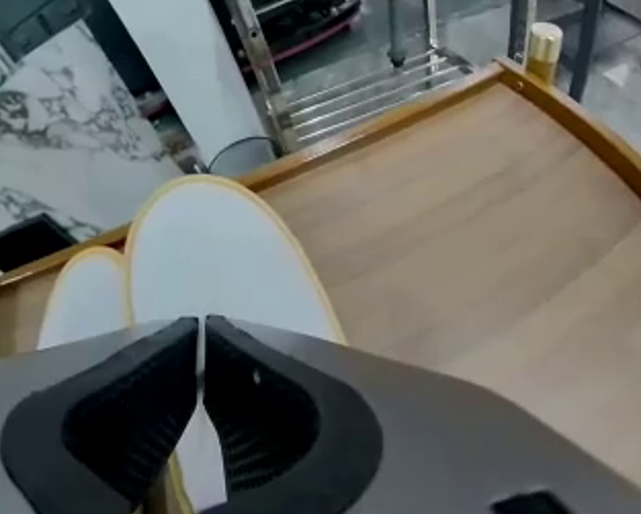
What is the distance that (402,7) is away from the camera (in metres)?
0.695

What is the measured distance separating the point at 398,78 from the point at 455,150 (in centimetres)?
91.2

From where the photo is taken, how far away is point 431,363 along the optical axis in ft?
0.540

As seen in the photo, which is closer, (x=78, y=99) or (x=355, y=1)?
(x=78, y=99)

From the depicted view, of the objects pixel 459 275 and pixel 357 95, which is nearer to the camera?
pixel 459 275

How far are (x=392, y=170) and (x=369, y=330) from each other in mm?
106

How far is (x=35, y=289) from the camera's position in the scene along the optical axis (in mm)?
209

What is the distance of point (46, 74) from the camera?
312mm

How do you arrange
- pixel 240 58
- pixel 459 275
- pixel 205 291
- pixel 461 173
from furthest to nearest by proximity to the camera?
pixel 240 58 > pixel 461 173 > pixel 459 275 > pixel 205 291

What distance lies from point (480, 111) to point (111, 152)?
2.047 ft

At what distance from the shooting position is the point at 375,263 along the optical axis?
19.2 cm

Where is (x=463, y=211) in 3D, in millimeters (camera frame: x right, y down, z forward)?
(88, -24, 195)

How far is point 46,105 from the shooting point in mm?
314

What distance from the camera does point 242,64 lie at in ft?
2.816

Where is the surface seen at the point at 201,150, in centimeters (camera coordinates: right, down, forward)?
(-35.3, -32.1, 86.2)

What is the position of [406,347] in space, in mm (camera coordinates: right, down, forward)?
(45, 46, 170)

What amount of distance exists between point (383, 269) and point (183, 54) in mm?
741

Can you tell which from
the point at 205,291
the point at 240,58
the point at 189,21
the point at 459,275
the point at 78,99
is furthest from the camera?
the point at 240,58

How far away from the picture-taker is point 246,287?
0.505 ft

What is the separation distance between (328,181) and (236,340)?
148 millimetres

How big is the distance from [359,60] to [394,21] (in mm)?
274

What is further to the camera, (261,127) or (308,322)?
(261,127)

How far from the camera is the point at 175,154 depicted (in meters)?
0.877
